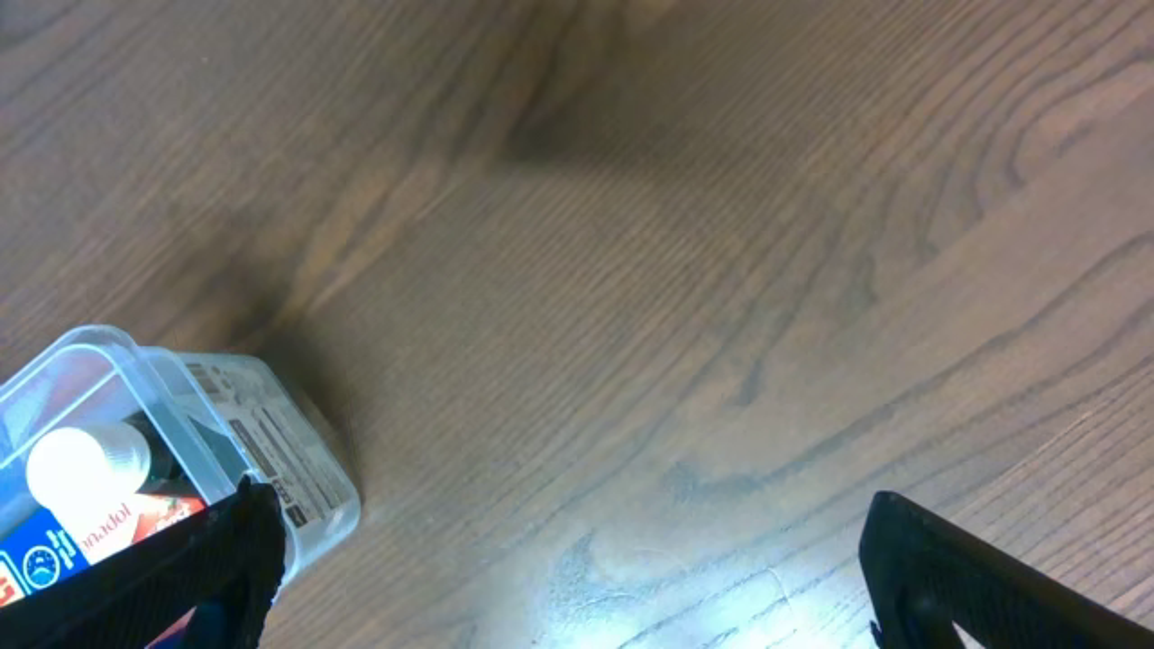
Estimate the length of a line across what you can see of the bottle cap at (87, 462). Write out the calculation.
Physical size ≈ 2.5 cm
Opposite edges: (82, 428), (94, 501)
Size in pixels = √((94 − 82)² + (501 − 428)²) = 74 px
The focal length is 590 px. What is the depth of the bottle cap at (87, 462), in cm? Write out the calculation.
Distance = focal length × physical size ÷ size in pixels = 590 × 2.5 ÷ 74 = 19.9 cm
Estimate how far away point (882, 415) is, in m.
0.275
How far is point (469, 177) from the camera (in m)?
0.301
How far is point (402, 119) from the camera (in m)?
0.307
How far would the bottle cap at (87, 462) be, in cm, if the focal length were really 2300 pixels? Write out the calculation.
Distance = focal length × physical size ÷ size in pixels = 2300 × 2.5 ÷ 74 = 77.7 cm
